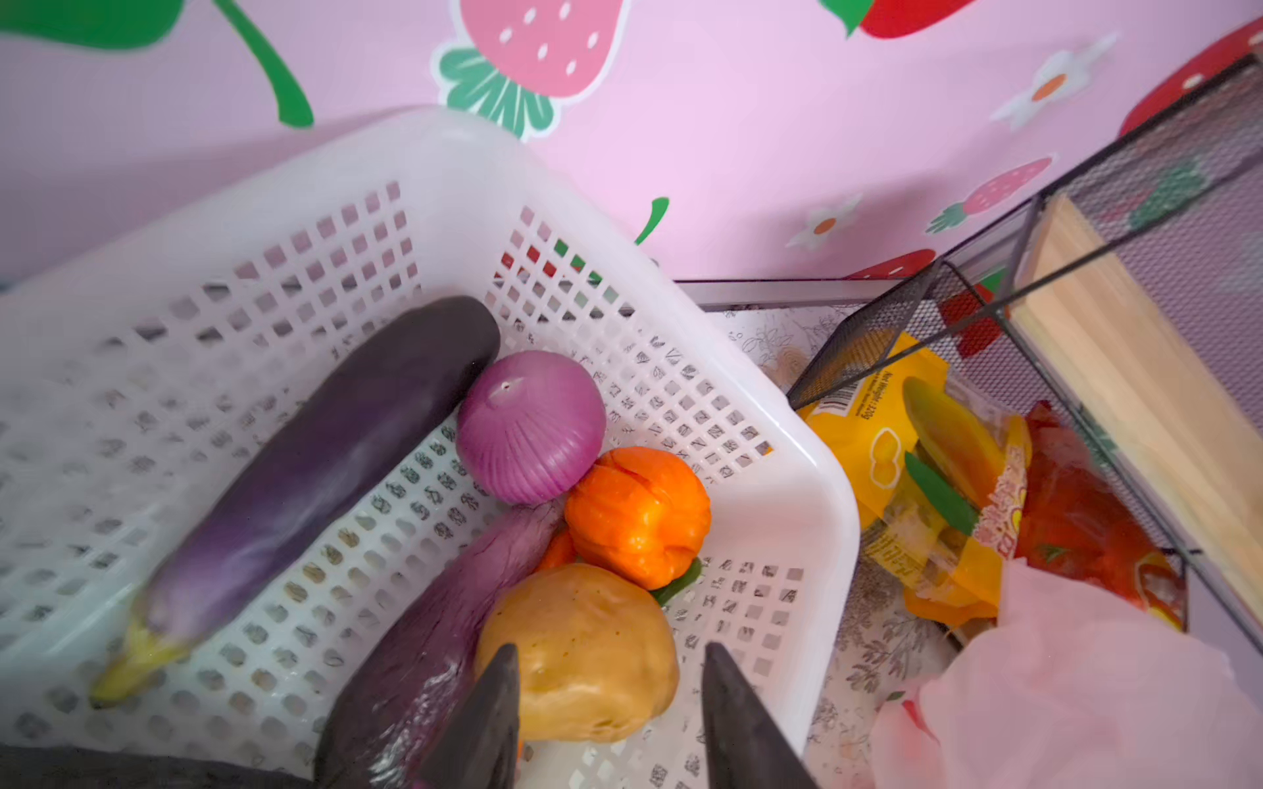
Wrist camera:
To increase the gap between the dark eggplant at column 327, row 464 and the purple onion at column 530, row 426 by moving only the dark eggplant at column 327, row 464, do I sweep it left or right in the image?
left
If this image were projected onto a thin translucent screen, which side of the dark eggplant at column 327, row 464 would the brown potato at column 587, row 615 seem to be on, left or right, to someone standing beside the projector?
right
